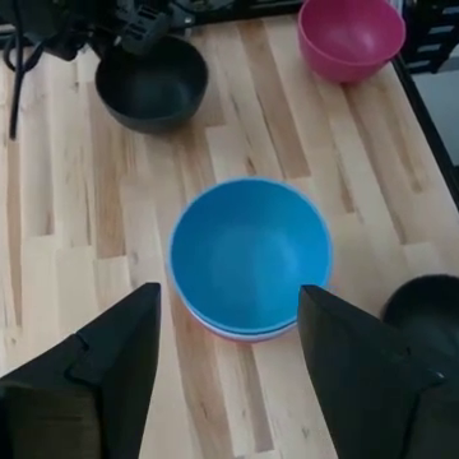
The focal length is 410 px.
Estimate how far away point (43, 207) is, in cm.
55.6
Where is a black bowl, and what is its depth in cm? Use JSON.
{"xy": [444, 311], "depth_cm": 47.3}
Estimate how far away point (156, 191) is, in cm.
56.7
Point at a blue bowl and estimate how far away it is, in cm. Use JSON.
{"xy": [251, 242], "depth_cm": 43.3}
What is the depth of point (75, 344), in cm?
7.2
